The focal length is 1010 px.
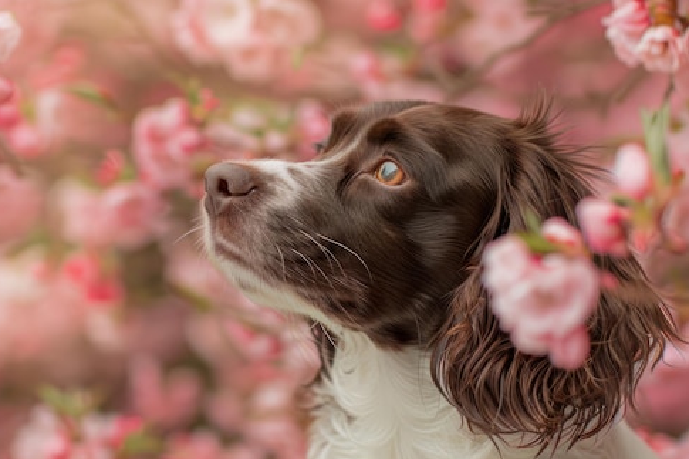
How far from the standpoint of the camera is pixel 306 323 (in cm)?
234

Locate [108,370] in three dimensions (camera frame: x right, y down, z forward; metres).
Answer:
(-0.83, 0.50, 3.57)

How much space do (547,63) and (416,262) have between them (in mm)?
1843

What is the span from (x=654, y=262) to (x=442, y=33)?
3.40ft

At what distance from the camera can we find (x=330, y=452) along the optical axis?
2.23 meters

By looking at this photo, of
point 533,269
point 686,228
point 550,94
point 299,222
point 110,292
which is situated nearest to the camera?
point 533,269

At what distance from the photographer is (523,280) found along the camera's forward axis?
1.29 metres

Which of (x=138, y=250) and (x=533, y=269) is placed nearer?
(x=533, y=269)

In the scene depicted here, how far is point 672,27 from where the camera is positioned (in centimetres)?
205

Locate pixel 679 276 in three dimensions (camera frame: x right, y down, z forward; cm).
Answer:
(87, 12, 265)

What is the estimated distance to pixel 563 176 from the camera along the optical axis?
1.92 meters

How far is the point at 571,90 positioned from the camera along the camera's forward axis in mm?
3399

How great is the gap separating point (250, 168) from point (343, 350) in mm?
495

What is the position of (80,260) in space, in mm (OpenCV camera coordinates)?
(-817, 97, 3123)

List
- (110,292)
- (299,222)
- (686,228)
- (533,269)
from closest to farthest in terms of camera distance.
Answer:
(533,269) < (299,222) < (686,228) < (110,292)

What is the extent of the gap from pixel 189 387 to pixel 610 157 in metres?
1.64

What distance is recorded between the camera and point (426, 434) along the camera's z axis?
2.04 meters

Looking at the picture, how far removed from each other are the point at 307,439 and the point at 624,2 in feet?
3.95

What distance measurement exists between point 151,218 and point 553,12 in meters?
1.28

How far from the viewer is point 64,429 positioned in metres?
2.87

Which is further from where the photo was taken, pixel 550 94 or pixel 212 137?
pixel 212 137

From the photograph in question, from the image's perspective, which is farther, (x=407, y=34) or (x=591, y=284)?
(x=407, y=34)

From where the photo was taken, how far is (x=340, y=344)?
2.18 meters
